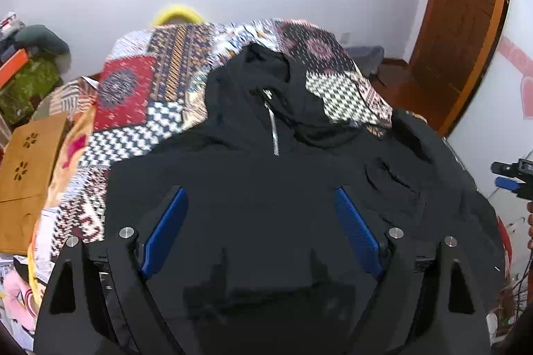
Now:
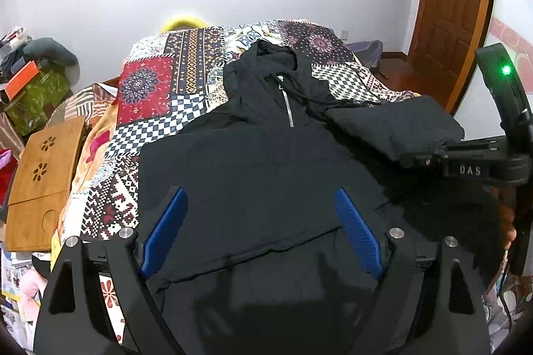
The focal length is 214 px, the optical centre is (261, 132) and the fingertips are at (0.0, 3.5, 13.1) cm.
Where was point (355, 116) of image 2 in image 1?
[351, 142]
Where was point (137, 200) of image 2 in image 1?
[104, 225]
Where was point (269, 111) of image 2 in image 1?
[251, 132]
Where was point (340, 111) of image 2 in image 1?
[334, 136]
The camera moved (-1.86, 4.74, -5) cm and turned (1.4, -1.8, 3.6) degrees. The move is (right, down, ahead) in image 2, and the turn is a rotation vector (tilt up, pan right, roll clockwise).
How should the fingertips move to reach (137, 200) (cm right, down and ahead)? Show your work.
In image 1: (104, 225)
Lens distortion: too large to triangulate
Depth by eye ~ 28.2 cm
Right of the camera ~ -19.5 cm
Down from the camera ~ 10.8 cm
From the fingertips = (right, down, depth) - fingertips = (-19.5, 10.8, 28.2) - (0.0, 3.5, 13.1) = (-19.5, 7.3, 15.1) cm
Between the fingers? no
